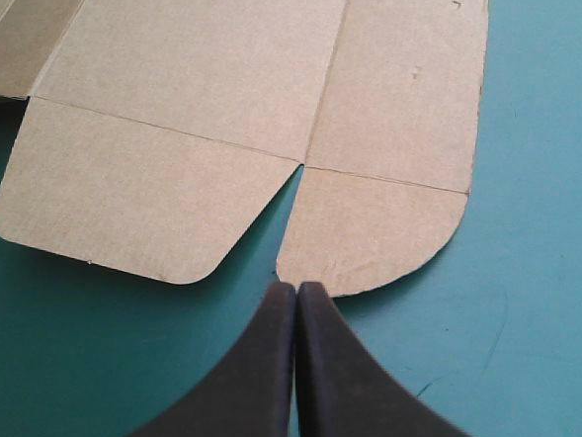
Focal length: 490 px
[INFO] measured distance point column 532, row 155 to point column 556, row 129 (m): 0.022
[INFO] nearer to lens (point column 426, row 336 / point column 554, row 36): point column 426, row 336
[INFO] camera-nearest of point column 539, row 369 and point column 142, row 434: point column 142, row 434
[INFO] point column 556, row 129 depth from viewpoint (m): 0.265
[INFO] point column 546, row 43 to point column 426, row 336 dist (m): 0.190
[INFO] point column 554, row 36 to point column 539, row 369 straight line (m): 0.194
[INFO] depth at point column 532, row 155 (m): 0.261
